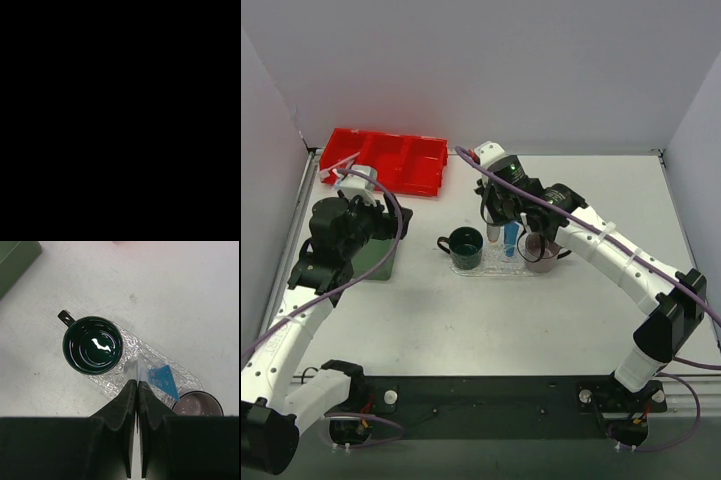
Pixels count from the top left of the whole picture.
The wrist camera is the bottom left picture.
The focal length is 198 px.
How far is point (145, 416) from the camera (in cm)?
8.1
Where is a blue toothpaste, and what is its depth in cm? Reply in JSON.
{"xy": [162, 381], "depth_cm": 26.4}
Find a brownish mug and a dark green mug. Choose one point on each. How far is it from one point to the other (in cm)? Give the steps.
Brownish mug: at (197, 406), depth ≈ 38.5 cm
Dark green mug: at (92, 345), depth ≈ 36.8 cm
Difference in the image plane ≈ 23.4 cm
Depth difference = 38.5 − 36.8 = 1.7 cm
Total distance = √(difference in the image plane² + depth difference²) = √(23.4² + 1.7²) = 23.5 cm
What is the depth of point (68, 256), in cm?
37.7
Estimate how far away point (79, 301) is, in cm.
37.8
